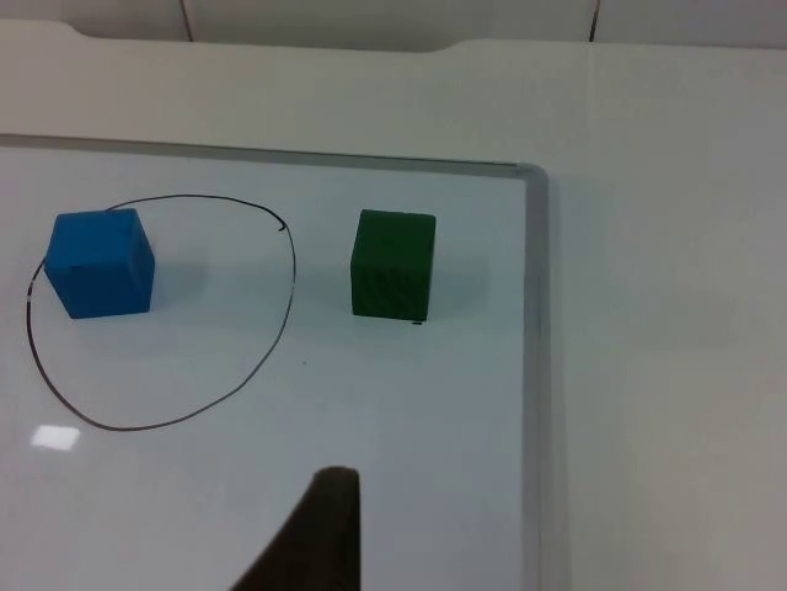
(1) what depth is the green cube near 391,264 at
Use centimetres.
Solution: 45.0 centimetres
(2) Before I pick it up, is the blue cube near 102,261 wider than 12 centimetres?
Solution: no
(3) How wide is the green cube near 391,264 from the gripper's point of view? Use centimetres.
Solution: 4.9 centimetres
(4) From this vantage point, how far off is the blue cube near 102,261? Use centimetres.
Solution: 45.5 centimetres
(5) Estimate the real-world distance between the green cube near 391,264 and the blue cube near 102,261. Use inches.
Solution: 6.9 inches
